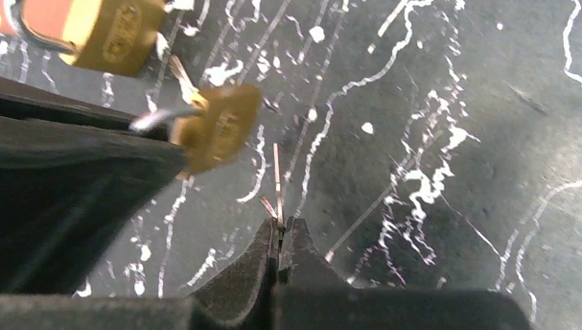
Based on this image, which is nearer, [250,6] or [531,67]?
[531,67]

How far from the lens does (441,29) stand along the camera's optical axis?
0.165 meters

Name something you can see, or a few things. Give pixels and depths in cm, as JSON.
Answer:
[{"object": "thin silver key", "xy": [278, 179], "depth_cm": 20.0}]

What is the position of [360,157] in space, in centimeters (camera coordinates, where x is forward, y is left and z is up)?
(18.2, -3.1, 0.3)

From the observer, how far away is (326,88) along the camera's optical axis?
7.38 inches

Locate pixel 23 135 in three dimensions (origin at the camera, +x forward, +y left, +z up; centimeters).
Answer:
(8.4, 5.3, 0.6)

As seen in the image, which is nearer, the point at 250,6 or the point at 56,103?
the point at 56,103

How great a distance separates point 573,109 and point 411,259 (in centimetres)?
8.3

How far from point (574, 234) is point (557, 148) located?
0.106 feet

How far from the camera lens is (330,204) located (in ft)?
0.619

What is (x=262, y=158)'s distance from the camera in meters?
0.203

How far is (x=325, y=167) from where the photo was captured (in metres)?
0.189

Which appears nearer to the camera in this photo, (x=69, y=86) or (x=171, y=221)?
(x=171, y=221)

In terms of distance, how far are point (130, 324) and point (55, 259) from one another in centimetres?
9.2

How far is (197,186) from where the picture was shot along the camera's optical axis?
0.726ft

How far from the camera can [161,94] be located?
23.0 centimetres

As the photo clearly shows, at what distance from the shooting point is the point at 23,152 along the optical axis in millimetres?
80

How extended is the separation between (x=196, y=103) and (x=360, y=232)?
8.9 cm
